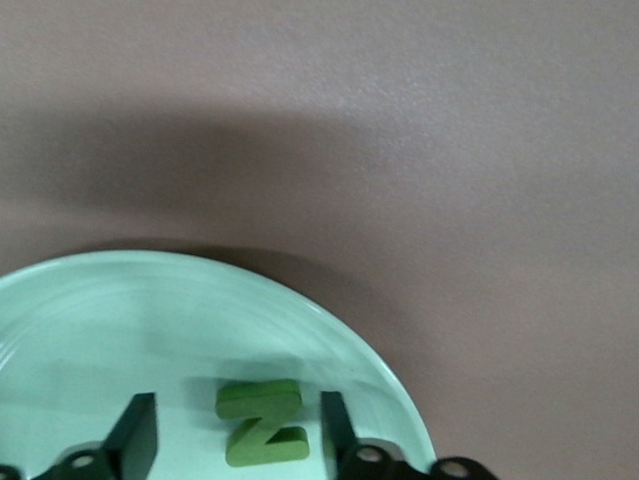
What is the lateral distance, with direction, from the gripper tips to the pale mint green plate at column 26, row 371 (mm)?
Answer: left by 80 mm
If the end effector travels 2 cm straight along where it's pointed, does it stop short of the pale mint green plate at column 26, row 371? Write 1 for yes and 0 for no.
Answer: 0
